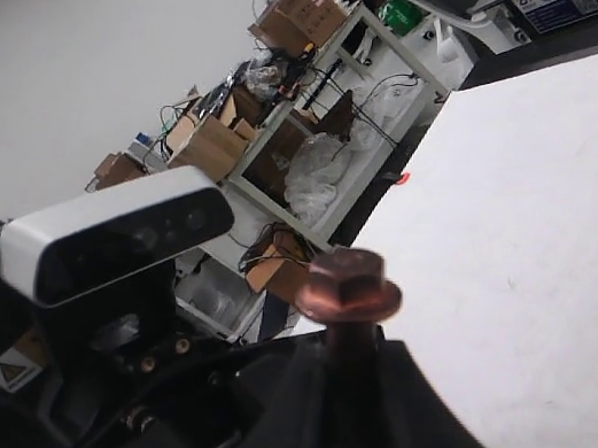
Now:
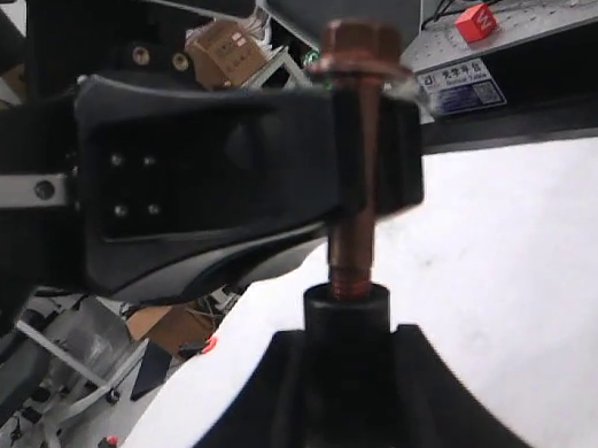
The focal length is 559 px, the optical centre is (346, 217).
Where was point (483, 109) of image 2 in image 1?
[583, 20]
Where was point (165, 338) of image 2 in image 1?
[280, 288]
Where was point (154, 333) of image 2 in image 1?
[270, 285]
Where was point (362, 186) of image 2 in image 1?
moved
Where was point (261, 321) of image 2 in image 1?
[386, 242]
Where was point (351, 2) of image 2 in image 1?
out of view
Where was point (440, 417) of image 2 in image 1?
on the gripper
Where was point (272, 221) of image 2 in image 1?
moved
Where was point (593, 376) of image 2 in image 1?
out of view
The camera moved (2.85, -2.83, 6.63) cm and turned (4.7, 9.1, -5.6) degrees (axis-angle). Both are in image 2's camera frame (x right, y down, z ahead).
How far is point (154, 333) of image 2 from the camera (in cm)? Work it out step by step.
Same point in image 1: (270, 285)
Lens distortion: small
With the camera's turn undone = (270, 285) rotated by (-4.7, -9.1, 5.6) degrees = (166, 323)
Parallax in x = 166 - 154 = 12 px
Pixels from centre = 166 - 346 = -180 px
Depth = (focal length · move right - pixels from centre · move ahead) / parallax = (559 · 2.85 - (-180) · 6.63) / 12 = (1593.15 - (-1193.4)) / 12 = 2786.55 / 12 = 232.2 cm
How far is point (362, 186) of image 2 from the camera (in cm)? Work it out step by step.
Same point in image 1: it moved, so can't triangulate
Estimated depth ≈ 10.3 cm
